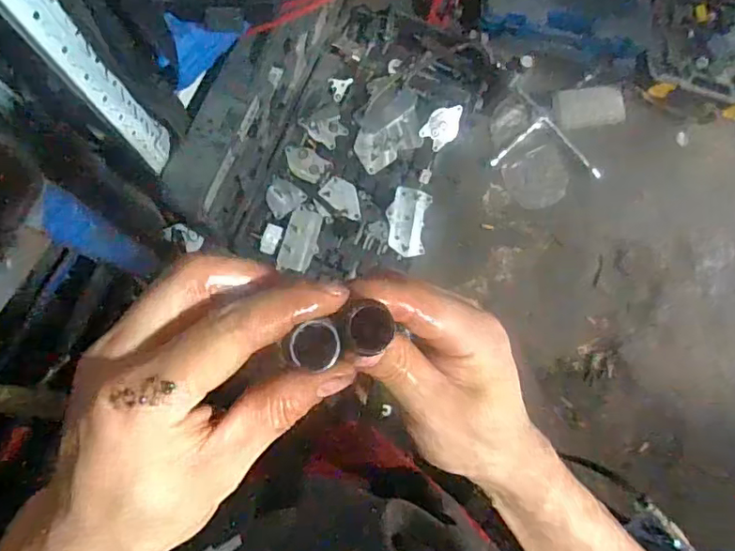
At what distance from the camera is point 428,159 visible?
139.9 centimetres

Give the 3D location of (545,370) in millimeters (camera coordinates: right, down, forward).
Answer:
(441, 227, 1443)

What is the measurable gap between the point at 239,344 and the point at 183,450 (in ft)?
0.15

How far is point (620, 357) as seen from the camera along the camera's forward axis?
4.994ft

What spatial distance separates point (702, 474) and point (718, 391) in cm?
21.8

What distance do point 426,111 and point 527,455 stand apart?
3.985 feet

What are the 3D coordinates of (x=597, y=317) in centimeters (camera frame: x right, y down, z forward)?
(61.8, 10.4, 155.8)

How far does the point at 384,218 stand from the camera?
4.457 ft

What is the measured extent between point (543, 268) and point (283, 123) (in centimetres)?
79.2

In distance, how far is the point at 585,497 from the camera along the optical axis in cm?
32.5

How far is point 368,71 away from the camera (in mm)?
1415

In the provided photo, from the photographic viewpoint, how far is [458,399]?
0.904 ft

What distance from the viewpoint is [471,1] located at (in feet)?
4.67

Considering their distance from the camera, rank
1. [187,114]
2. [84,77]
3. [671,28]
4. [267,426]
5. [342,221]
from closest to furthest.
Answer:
1. [267,426]
2. [84,77]
3. [187,114]
4. [342,221]
5. [671,28]

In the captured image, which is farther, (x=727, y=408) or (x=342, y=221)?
(x=727, y=408)

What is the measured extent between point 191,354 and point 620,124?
1644mm

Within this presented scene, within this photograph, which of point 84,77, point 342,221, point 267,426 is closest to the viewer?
point 267,426

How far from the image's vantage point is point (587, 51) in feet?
4.95

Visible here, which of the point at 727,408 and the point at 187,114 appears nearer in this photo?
the point at 187,114

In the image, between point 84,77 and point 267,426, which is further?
point 84,77

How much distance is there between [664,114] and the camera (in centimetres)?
157.7

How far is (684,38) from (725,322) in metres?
0.80

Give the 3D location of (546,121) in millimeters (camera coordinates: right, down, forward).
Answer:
(495, -434, 1534)
